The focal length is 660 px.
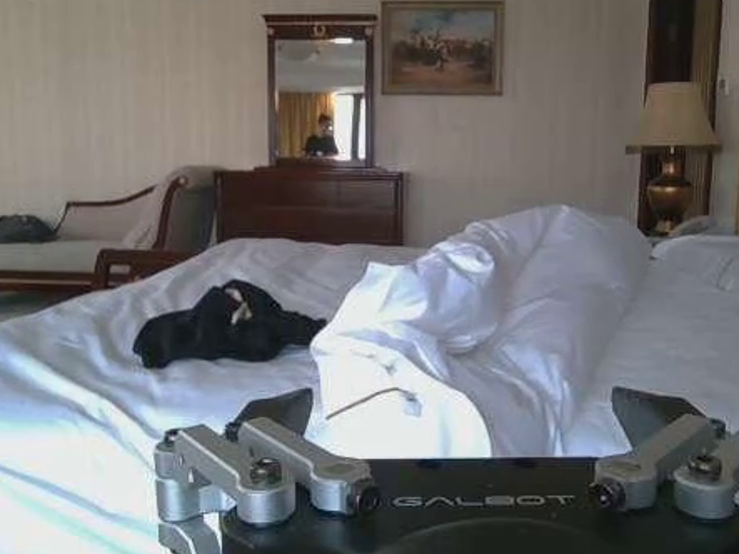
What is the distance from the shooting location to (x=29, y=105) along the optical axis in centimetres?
467.9

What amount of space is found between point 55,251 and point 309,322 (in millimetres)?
3367

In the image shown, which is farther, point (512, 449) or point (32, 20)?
point (32, 20)

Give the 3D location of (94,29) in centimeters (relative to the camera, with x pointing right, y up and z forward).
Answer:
(-185.9, 168.4, 453.9)

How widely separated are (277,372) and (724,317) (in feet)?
3.656

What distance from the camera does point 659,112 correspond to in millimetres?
2911

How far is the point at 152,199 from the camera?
13.189 feet

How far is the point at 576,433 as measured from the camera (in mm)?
900

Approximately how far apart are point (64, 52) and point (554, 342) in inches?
180.45

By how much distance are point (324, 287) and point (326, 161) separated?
2.924 meters

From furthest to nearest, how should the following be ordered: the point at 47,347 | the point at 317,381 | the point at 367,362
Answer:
1. the point at 47,347
2. the point at 317,381
3. the point at 367,362

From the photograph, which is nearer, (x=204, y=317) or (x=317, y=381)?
(x=317, y=381)

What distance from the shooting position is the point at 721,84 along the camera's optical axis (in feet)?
9.636

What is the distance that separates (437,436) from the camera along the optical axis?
0.788 meters

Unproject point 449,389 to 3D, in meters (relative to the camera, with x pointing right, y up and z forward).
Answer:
(0.097, -0.135, 0.788)

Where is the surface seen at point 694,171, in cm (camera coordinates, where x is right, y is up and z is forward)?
(167.1, 54.3, 320.8)

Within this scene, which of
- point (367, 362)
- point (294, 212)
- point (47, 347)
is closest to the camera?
point (367, 362)

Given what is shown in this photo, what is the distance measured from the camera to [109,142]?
4.651 meters

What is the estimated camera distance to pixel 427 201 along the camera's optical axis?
4.453m

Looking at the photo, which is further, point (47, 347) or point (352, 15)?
point (352, 15)

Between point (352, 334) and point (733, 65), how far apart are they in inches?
109.89

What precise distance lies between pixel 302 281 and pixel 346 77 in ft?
9.559

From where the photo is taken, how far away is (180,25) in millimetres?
4463
